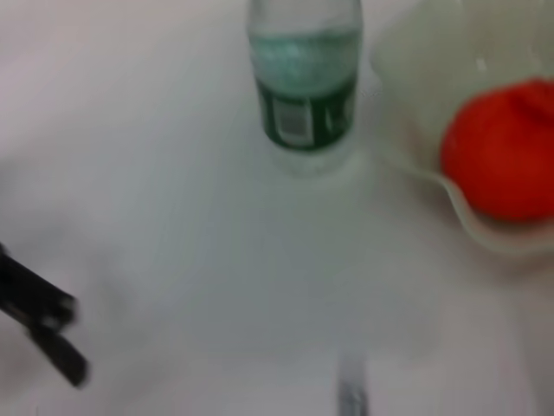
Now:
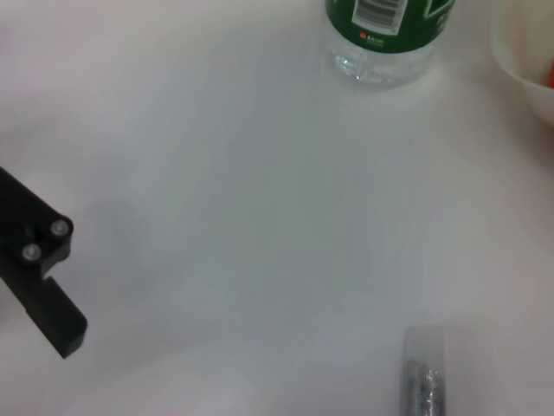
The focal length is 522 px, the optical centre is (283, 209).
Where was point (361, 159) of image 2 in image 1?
[302, 231]
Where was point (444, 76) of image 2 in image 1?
[364, 159]
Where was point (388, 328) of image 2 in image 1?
[327, 361]
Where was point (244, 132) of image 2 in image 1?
[212, 218]
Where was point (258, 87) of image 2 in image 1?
[221, 181]
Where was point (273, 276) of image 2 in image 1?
[238, 329]
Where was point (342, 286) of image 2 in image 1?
[291, 331]
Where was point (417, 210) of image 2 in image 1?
[347, 266]
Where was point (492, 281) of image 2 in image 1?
[406, 316]
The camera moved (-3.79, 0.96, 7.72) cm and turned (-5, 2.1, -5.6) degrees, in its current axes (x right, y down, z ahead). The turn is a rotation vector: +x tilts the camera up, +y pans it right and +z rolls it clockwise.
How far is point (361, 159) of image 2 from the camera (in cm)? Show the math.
Same point in image 1: (302, 231)
Lens distortion: small
With the camera's turn undone = (302, 231) rotated by (5, -2.1, 5.6) degrees = (283, 186)
Parallax in x = 283 − 361 = -78 px
Pixels from centre = 283 − 283 = 0 px
Depth = (focal length × move right − pixels from centre × move ahead) ÷ parallax = (522 × (-3.79) − 0 × 7.72) ÷ (-78) = (-1978.38 − 0) ÷ (-78) = -1978.38 ÷ (-78) = 25.4 cm
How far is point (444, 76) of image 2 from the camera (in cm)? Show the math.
Same point in image 1: (364, 159)
Lens distortion: small
With the camera's turn undone = (364, 159) rotated by (5, -2.1, 5.6) degrees = (352, 120)
Parallax in x = 352 − 444 = -92 px
Pixels from centre = 352 − 283 = 69 px
Depth = (focal length × move right − pixels from centre × move ahead) ÷ parallax = (522 × (-3.79) − 69 × 7.72) ÷ (-92) = (-1978.38 − 532.68) ÷ (-92) = -2511.06 ÷ (-92) = 27.3 cm
